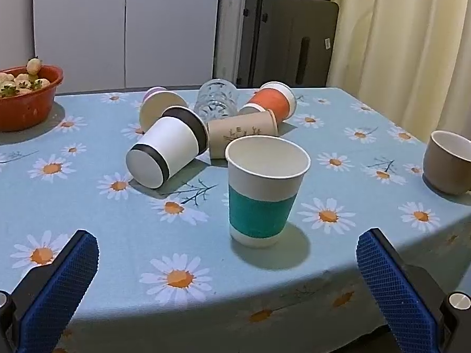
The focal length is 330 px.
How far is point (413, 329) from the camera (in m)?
0.065
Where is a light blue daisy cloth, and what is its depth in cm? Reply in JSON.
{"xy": [182, 311], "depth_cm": 23.6}
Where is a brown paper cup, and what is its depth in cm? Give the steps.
Position in the image: (229, 129)
Opposite edges: (209, 140), (277, 128)
Size in the image = sqrt((277 - 209)^2 + (140 - 128)^2) = 69 px
Physical size ≈ 8.9 cm
Distance = focal length * physical size / size in the image = 330 * 8.9 / 69 = 42.6 cm
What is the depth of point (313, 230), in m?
0.331
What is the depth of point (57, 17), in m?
1.427
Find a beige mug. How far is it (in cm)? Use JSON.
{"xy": [454, 162], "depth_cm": 37.2}
